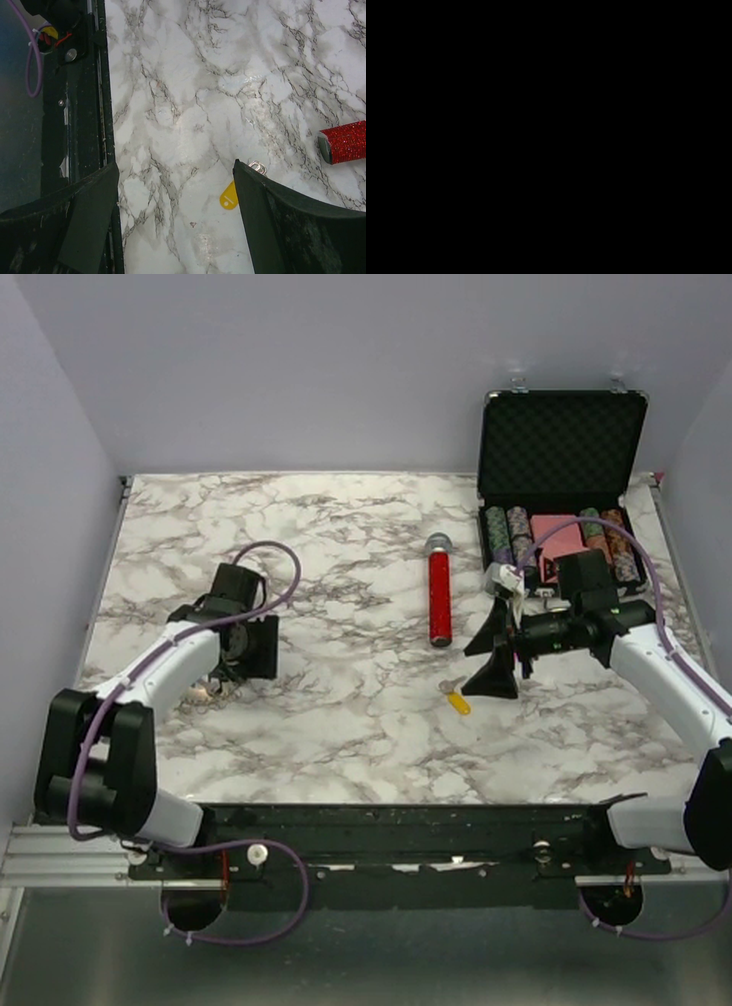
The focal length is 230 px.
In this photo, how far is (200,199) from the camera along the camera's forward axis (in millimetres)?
295

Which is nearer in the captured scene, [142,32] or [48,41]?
[142,32]

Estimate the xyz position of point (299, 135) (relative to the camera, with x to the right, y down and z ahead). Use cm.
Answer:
(14.2, -0.3, 27.5)

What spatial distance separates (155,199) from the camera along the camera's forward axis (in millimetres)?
315

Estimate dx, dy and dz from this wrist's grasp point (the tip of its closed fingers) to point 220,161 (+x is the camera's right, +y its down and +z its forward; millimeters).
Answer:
(54, 11, 151)

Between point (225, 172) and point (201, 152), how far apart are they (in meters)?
0.043

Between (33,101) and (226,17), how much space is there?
406mm

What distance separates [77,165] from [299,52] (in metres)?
0.382

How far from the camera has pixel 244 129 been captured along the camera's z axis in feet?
0.984

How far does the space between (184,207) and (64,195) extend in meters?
0.223

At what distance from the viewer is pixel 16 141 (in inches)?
17.29

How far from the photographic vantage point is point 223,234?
0.901 ft

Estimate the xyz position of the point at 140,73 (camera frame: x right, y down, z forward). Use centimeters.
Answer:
(-7.4, -11.1, 38.3)

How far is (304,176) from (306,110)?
84 millimetres

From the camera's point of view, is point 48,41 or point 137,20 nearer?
point 137,20

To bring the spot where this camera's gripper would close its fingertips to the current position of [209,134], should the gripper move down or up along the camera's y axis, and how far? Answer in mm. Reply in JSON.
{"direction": "up", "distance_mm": 24}

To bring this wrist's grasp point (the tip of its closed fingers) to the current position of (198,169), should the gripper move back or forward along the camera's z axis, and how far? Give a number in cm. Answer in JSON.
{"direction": "forward", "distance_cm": 15.7}

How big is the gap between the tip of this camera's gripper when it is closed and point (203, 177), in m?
0.159

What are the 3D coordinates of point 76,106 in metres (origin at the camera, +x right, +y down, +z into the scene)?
(-0.199, -0.058, 0.411)

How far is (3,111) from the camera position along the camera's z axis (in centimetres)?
47.9

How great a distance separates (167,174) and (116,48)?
0.859 ft

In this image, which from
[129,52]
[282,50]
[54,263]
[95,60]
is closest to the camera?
[54,263]

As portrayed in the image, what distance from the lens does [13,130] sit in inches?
17.74

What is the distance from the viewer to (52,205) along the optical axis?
8.1 cm

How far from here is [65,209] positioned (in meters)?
0.083

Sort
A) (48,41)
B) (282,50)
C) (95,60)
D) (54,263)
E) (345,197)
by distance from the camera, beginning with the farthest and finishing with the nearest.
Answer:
1. (48,41)
2. (95,60)
3. (282,50)
4. (345,197)
5. (54,263)

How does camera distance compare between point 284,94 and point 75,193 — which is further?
point 284,94
